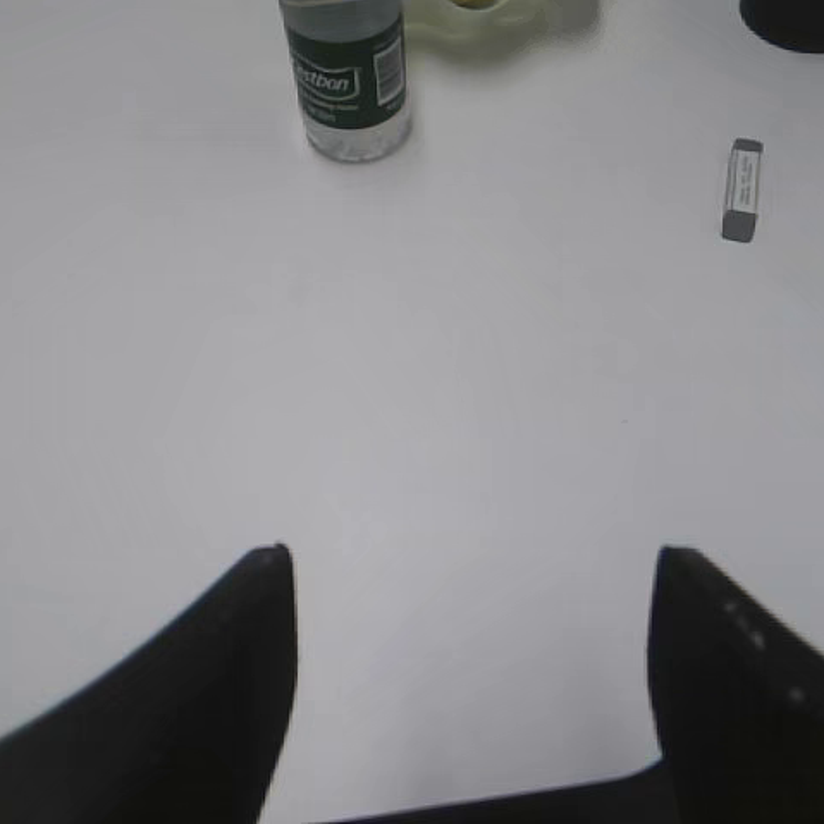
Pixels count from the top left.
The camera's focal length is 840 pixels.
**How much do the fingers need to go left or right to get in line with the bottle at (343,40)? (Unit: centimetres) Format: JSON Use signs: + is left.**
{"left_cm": 5.6}

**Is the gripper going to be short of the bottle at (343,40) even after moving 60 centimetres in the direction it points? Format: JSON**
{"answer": false}

